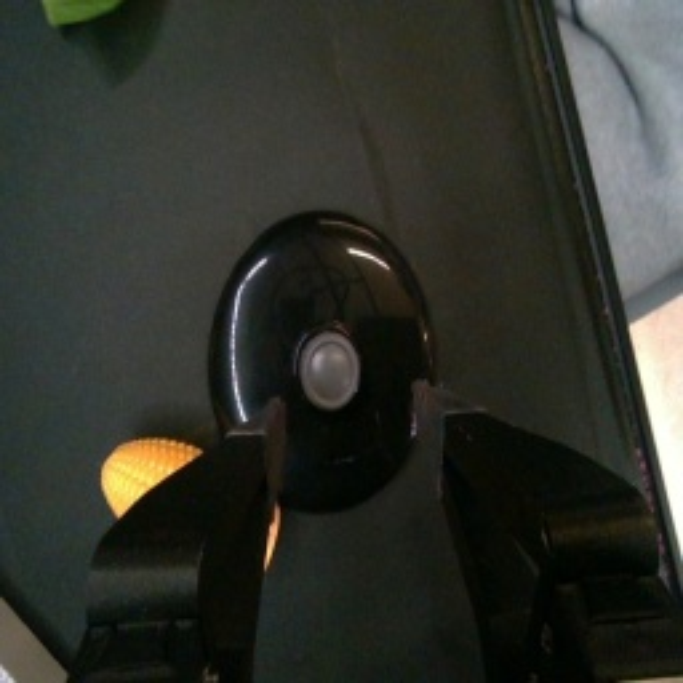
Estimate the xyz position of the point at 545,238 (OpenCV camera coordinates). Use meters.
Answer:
(0.118, -0.046, 0.242)

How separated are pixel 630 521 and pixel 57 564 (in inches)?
9.57

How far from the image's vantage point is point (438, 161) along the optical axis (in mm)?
231

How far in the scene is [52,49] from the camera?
20.0 cm

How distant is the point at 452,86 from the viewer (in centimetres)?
23.1

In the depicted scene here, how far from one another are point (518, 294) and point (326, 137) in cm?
12.7

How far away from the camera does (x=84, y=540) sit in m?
0.209

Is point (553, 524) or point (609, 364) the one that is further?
point (609, 364)

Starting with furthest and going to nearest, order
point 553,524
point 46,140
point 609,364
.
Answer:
point 609,364, point 46,140, point 553,524

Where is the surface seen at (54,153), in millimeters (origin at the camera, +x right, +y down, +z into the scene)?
(-141, -70, 202)

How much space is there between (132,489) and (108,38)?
16.4cm

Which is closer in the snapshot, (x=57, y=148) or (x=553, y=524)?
(x=553, y=524)

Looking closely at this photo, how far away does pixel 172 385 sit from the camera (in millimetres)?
212

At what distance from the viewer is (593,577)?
7.1cm

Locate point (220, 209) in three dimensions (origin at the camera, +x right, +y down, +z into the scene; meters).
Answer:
(-0.063, -0.052, 0.214)

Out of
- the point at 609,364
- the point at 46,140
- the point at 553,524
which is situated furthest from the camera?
the point at 609,364

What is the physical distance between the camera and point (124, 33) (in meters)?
0.205

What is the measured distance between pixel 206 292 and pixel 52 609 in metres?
0.142

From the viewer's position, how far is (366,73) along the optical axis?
0.734 ft

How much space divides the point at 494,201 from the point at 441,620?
7.14 inches

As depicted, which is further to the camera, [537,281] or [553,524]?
[537,281]

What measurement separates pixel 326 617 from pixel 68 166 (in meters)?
0.218

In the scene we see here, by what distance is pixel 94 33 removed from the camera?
0.203 m
